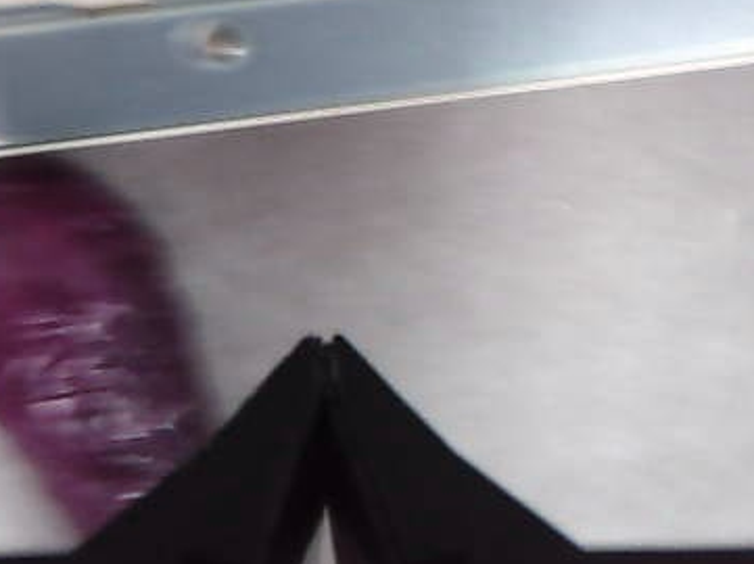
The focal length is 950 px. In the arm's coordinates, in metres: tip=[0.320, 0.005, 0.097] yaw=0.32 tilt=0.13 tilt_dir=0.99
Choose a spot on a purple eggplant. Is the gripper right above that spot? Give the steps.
Purple eggplant: pixel (63, 331)
Where the gripper would land: (286, 193)
Gap right in the picture ≈ -0.043 m
Gap up in the picture ≈ -0.013 m
Picture right, in the arm's axes = (cos(yaw), sin(yaw)) = (cos(0.32), sin(0.32)) = (0.949, 0.315)
Picture up, in the arm's axes = (-sin(yaw), cos(yaw)) = (-0.315, 0.949)
Move = gap right · picture right + gap up · picture up = -0.043 · (0.949, 0.315) + (-0.013) · (-0.315, 0.949) = (-0.037, -0.026) m
Goal = tip + move = (0.320, 0.005) + (-0.037, -0.026) = (0.283, -0.021) m
Distance to move = √((-0.037)² + (-0.026)²) = 0.045 m
Lined up (within 0.02 m)? 0.045 ≥ 0.02, so no
